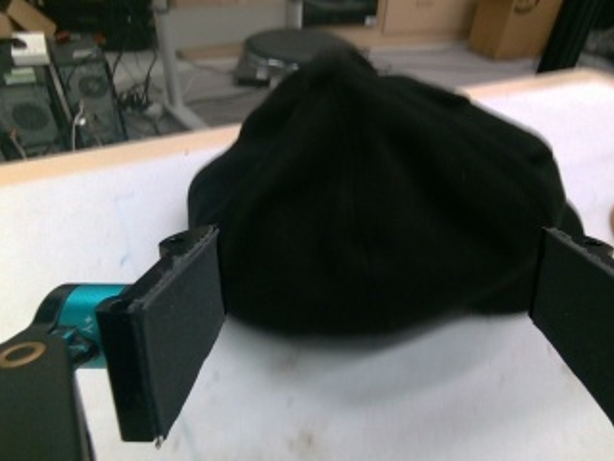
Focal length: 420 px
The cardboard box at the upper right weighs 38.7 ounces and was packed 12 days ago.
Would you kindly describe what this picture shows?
A dark, soft fabric item sits on a white table between two black gripper fingers, with computer equipment and cardboard boxes in the blurry background.
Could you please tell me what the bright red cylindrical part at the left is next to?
The cylindrical part at the left is teal rather than red, and it is next to a black gripper finger.
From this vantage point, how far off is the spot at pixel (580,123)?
Approximately 45.7cm
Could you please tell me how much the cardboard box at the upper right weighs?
The cardboard box at the upper right weighs 38.7 ounces.
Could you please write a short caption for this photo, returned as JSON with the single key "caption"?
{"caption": "A black fabric item resting on a white tabletop between gripper fingers"}
